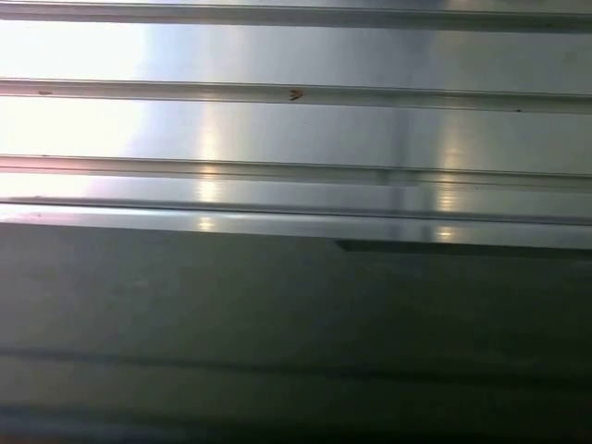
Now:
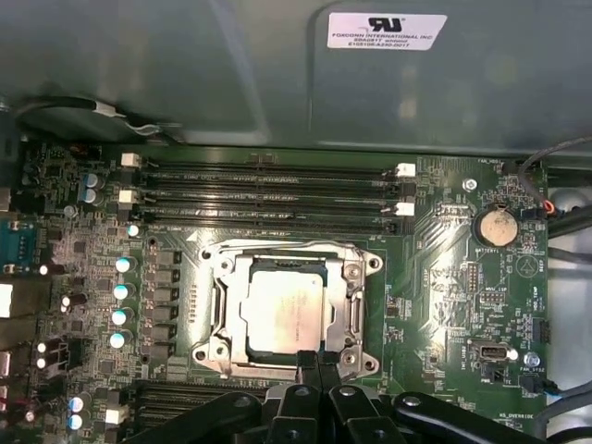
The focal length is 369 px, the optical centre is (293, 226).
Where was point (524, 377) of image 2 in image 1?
out of view
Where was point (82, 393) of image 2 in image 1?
out of view
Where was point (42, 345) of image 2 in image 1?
out of view
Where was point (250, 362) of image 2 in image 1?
out of view
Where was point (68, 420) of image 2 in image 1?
out of view
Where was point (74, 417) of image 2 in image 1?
out of view
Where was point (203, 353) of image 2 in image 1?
out of view
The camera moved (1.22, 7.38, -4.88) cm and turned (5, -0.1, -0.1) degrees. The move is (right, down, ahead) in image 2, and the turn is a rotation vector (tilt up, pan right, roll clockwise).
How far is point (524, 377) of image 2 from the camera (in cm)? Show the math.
In image 1: out of view, so can't triangulate
Estimated depth ≈ 19.6 cm
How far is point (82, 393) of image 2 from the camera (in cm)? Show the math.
In image 1: out of view, so can't triangulate
Estimated depth ≈ 20.1 cm
